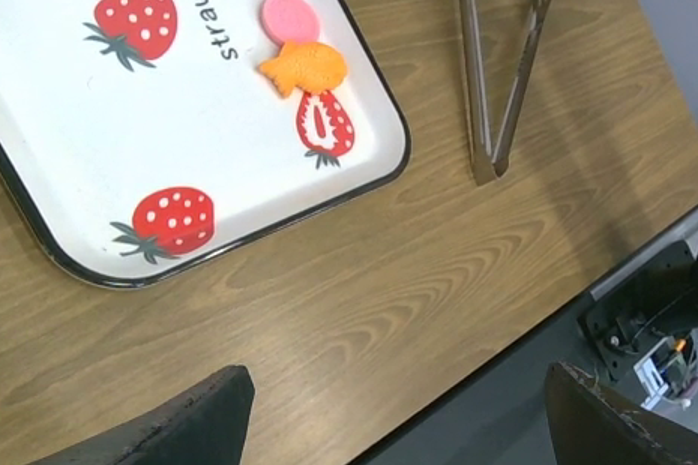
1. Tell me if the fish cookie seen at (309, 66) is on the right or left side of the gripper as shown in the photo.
left
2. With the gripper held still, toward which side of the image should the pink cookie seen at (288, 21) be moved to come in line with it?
right
